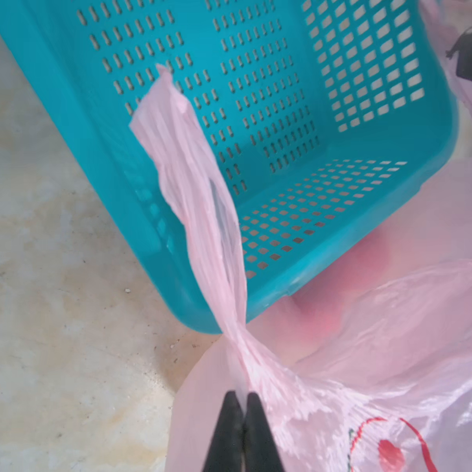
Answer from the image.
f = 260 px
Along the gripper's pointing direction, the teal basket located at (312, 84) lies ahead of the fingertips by 9.2 in.
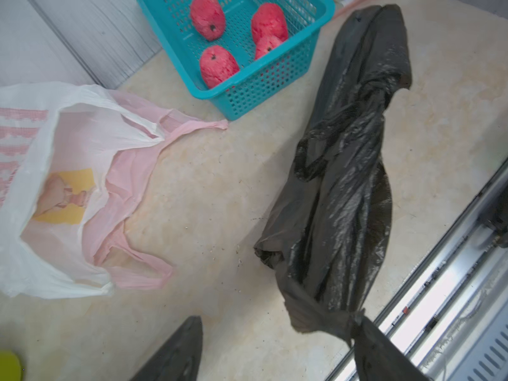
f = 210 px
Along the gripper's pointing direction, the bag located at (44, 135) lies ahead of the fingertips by 8.8 in.
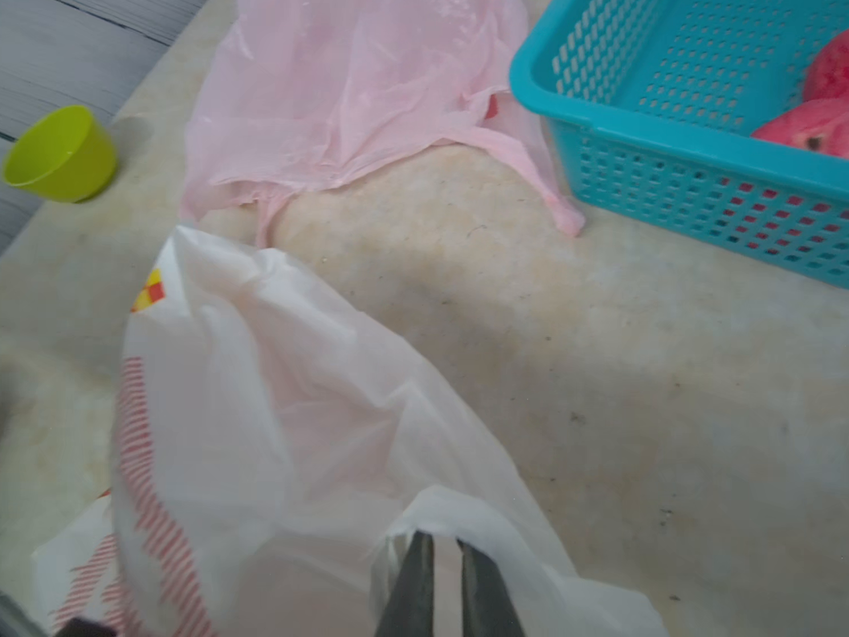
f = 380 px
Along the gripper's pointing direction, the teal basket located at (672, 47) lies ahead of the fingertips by 12.6 in.
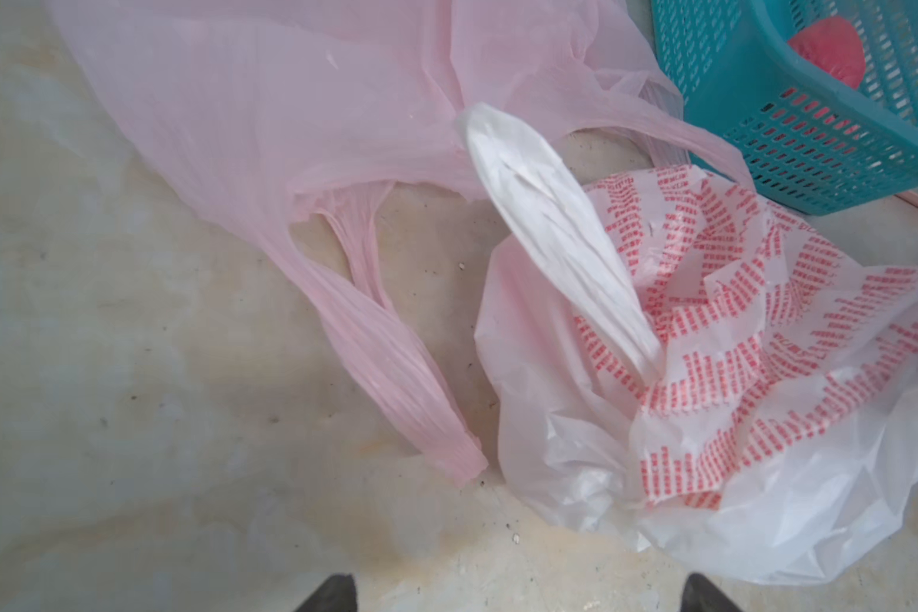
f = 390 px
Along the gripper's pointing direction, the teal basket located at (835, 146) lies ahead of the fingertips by 9.5 in.
